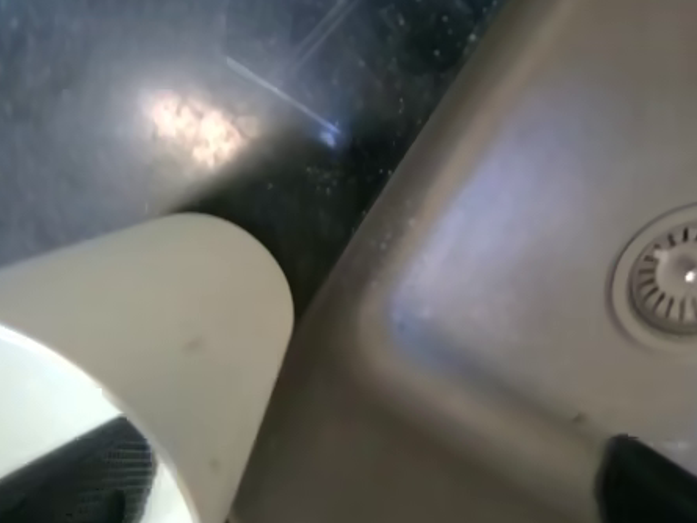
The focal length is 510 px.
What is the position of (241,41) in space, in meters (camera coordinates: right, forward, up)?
(-0.029, 0.143, 0.060)

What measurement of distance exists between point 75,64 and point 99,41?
1.1 centimetres

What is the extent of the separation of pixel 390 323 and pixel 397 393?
0.092 ft

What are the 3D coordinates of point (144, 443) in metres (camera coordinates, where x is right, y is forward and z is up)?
(-0.036, 0.093, -0.033)

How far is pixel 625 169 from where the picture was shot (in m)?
0.145

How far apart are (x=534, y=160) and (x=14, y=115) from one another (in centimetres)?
15.8

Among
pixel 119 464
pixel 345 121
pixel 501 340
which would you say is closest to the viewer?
pixel 119 464

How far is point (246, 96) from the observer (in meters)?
0.148

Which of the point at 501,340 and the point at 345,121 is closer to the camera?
the point at 345,121

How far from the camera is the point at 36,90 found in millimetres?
158

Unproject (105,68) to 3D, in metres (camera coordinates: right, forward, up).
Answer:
(-0.070, 0.152, 0.056)

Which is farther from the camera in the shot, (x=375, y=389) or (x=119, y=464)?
(x=375, y=389)

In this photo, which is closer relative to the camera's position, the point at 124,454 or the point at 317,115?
the point at 124,454

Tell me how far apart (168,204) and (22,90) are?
0.173 ft

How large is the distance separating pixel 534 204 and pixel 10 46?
161 mm

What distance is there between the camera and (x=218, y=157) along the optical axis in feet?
0.514

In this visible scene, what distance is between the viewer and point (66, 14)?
0.148 m

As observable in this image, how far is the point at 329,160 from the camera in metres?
0.151

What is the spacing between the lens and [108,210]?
16.9 cm

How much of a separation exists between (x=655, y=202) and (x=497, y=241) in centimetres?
4.7

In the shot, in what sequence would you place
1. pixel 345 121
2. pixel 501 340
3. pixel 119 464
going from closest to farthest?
pixel 119 464 < pixel 345 121 < pixel 501 340

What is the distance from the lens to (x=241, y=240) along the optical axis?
0.506ft

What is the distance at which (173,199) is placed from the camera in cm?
16.4
